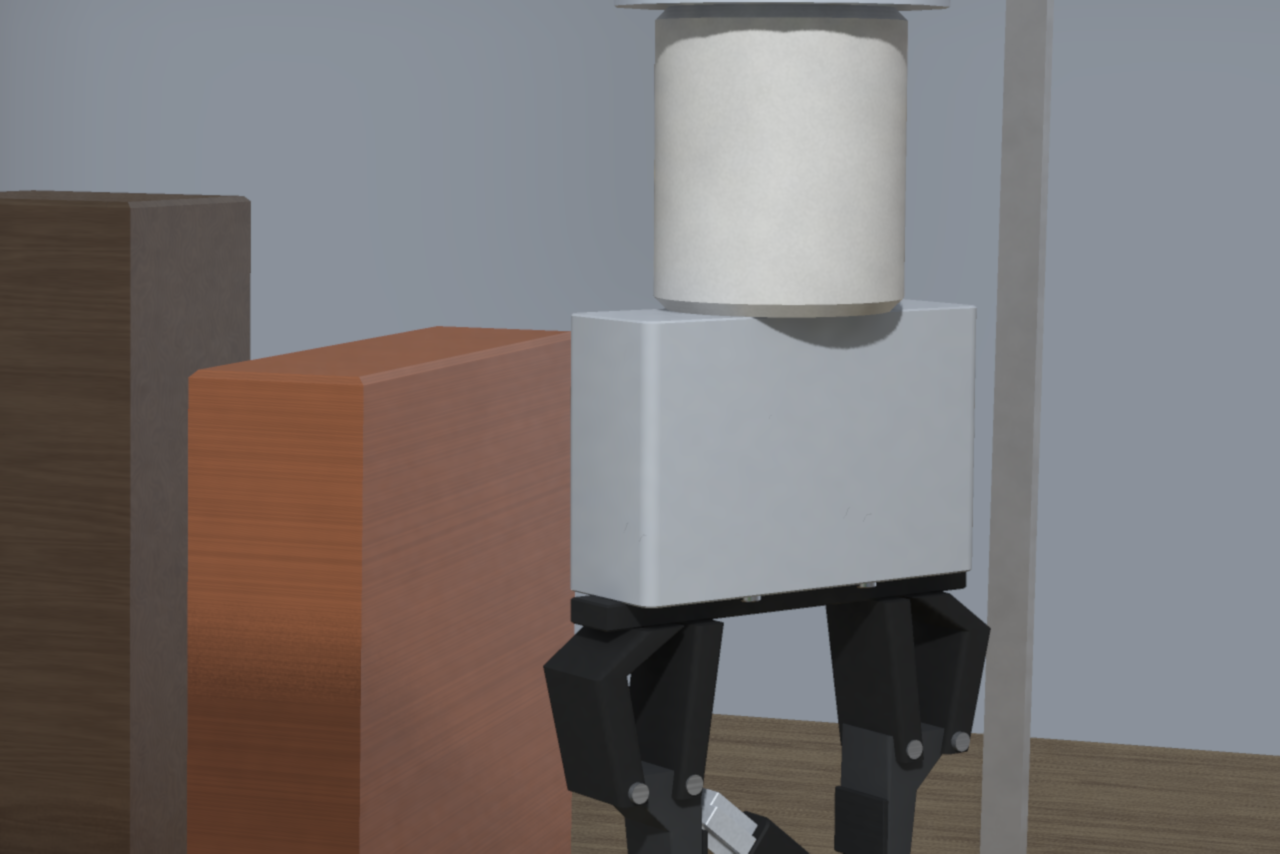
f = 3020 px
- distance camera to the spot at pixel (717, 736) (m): 4.8
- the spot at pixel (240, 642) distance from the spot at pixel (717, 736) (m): 3.3
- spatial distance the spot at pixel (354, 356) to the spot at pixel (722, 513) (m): 1.0
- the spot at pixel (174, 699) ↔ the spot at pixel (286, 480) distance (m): 0.6
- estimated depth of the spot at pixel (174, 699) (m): 2.1
